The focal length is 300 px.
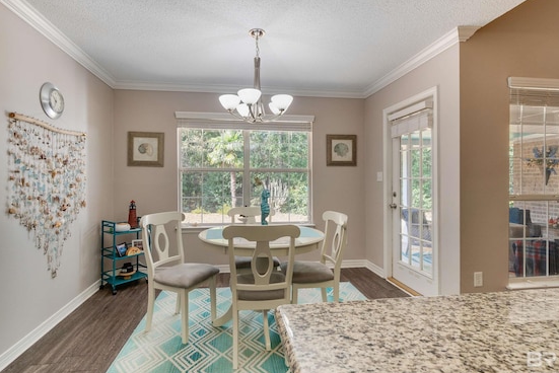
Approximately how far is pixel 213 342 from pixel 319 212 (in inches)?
88.3

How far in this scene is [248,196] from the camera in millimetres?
3931

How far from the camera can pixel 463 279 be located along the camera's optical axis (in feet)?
8.36

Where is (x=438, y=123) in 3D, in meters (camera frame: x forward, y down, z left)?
(2.75, -0.58, -1.45)

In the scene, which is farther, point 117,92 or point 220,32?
point 117,92

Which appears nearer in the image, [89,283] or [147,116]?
[89,283]

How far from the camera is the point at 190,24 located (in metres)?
2.32

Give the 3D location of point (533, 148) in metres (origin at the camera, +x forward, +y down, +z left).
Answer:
(2.75, -0.35, -2.28)

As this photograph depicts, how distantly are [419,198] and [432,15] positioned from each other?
172cm

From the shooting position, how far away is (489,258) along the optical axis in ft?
8.50

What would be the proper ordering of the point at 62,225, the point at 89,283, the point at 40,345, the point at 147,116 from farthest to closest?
the point at 147,116
the point at 89,283
the point at 62,225
the point at 40,345

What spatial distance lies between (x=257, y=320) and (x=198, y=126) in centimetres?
243

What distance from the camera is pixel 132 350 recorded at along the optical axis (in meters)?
2.10

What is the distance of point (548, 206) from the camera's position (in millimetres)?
2798

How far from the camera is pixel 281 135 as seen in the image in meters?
4.03

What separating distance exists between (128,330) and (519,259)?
3.44 m

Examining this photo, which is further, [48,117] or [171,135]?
[171,135]

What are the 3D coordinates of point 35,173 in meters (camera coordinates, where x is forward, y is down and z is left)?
(2.19, -0.10, 1.87)

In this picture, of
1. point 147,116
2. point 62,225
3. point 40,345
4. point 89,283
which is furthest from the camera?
point 147,116

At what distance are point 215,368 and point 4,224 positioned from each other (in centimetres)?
168

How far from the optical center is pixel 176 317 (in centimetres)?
259

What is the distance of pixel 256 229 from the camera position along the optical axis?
191 centimetres

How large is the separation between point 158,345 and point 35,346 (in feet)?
2.98
